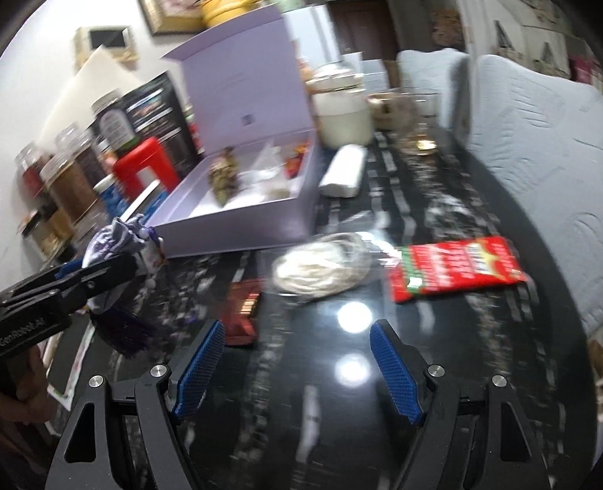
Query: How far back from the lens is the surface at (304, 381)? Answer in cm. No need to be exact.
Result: about 15 cm
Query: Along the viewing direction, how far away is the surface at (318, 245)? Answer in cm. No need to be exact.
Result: about 23 cm
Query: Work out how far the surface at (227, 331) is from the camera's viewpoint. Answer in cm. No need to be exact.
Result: about 19 cm
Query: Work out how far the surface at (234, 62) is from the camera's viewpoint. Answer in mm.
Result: about 317 mm
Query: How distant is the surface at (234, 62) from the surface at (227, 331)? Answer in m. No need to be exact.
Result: about 0.42 m
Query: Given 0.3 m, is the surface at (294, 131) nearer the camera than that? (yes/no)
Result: no
